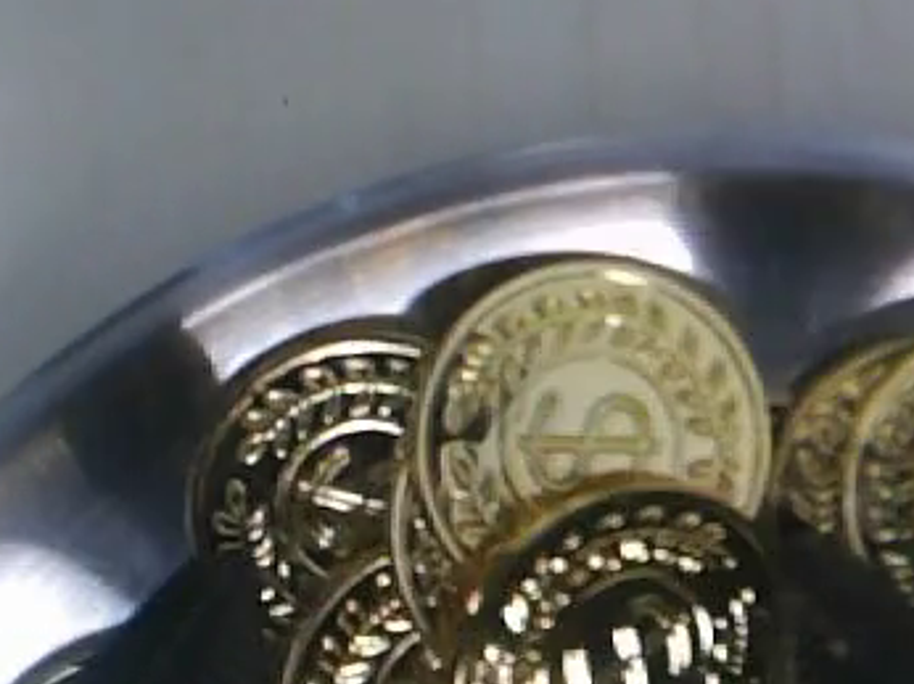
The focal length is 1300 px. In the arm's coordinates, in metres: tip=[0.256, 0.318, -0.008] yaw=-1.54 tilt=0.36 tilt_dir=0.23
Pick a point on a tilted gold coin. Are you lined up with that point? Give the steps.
Tilted gold coin: at (611, 658)
Spot straight below the gripper: (512, 647)
Error right in the picture ~ 0.009 m
Error up in the picture ~ 0.001 m
Picture right, in the arm's axes = (cos(yaw), sin(yaw)) = (cos(-1.54), sin(-1.54)) = (0.031, -1.000)
Picture up, in the arm's axes = (-sin(yaw), cos(yaw)) = (1.000, 0.031)
Move = error right * picture right + error up * picture up = 0.009 * (0.031, -1.000) + 0.001 * (1.000, 0.031) = (0.001, -0.009) m
Goal = tip + move = (0.256, 0.318) + (0.001, -0.009) = (0.257, 0.309) m
Length of the move = sqrt(0.001**2 + (-0.009)**2) = 0.009 m
Lined up (within 0.02 m)? 0.009 < 0.02, so yes
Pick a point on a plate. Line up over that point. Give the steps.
Plate: at (1, 545)
Spot straight below the gripper: (512, 647)
Error right in the picture ~ -0.050 m
Error up in the picture ~ 0.008 m
Picture right, in the arm's axes = (cos(yaw), sin(yaw)) = (cos(-1.54), sin(-1.54)) = (0.031, -1.000)
Picture up, in the arm's axes = (-sin(yaw), cos(yaw)) = (1.000, 0.031)
Move = error right * picture right + error up * picture up = -0.050 * (0.031, -1.000) + 0.008 * (1.000, 0.031) = (0.006, 0.050) m
Goal = tip + move = (0.256, 0.318) + (0.006, 0.050) = (0.262, 0.368) m
Length of the move = sqrt(0.006**2 + 0.050**2) = 0.050 m
Lined up before the move (within 0.02 m)? 0.050 >= 0.02, so no
